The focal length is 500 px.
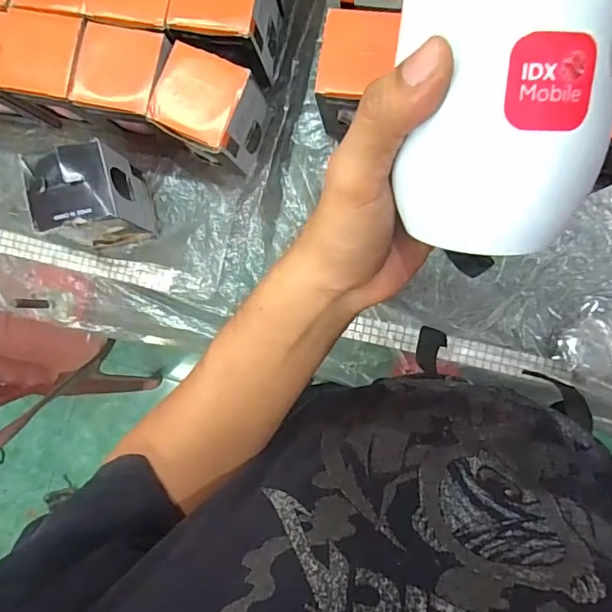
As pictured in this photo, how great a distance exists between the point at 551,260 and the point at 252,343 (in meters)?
0.464

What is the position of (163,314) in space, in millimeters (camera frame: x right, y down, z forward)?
(-182, 11, 644)

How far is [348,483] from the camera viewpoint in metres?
0.253

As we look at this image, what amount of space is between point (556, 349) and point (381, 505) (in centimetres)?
43.6

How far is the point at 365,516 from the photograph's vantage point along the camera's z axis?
0.751 ft

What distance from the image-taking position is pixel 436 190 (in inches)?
7.45

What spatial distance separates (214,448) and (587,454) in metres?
0.275

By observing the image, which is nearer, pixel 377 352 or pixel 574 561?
pixel 574 561

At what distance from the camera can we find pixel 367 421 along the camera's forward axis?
0.338 metres

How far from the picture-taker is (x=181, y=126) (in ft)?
1.721

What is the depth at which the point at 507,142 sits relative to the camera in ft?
0.542

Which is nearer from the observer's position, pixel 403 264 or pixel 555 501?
pixel 403 264

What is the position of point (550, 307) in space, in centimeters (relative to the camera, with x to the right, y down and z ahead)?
(29.4, 0.2, 59.4)

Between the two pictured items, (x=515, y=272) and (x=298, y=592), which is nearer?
(x=298, y=592)

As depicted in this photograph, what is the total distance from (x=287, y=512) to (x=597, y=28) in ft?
0.734

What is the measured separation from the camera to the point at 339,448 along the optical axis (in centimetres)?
29.3

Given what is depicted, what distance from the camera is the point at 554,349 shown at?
586 mm

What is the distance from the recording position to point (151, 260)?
2.132 feet

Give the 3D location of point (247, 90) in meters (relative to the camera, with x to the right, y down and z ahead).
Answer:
(-0.063, -0.233, 0.534)

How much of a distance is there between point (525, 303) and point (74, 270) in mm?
572

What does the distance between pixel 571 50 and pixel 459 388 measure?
27.5 cm

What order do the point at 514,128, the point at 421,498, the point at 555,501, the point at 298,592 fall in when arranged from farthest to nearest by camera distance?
1. the point at 555,501
2. the point at 421,498
3. the point at 298,592
4. the point at 514,128

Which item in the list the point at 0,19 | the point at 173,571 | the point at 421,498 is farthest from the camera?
the point at 0,19
